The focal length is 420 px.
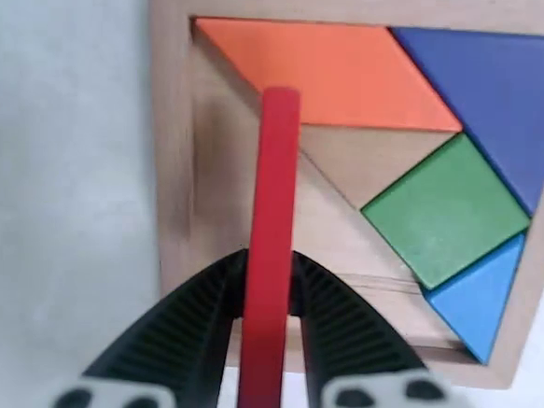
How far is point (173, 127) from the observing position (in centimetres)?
12.3

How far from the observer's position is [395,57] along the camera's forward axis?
0.350ft

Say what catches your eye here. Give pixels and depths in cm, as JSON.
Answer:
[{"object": "light blue triangle", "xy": [477, 295], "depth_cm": 12.9}, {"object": "green square", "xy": [447, 210], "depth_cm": 12.0}, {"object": "dark blue triangle", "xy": [501, 89], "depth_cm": 10.8}, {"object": "square wooden tray", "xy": [171, 145], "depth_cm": 12.5}, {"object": "orange parallelogram", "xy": [337, 65], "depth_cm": 10.8}]

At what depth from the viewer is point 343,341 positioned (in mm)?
89

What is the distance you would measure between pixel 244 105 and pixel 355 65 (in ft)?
0.107

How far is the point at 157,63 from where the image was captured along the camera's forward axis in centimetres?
11.5

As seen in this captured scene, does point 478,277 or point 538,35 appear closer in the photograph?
point 538,35

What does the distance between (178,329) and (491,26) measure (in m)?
0.104

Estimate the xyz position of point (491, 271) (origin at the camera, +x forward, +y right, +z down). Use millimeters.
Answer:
(125, 65, 20)

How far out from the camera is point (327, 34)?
4.17 inches

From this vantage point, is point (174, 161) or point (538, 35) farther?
point (174, 161)

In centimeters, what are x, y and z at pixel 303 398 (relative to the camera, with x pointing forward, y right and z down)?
(16.1, 1.2, 7.4)

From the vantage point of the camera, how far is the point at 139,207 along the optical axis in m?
0.136

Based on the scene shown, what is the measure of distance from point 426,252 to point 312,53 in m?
0.066

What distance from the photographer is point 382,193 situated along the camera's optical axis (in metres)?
0.120

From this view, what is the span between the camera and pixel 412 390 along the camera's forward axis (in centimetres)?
7.4

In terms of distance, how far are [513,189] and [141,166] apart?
0.109 meters
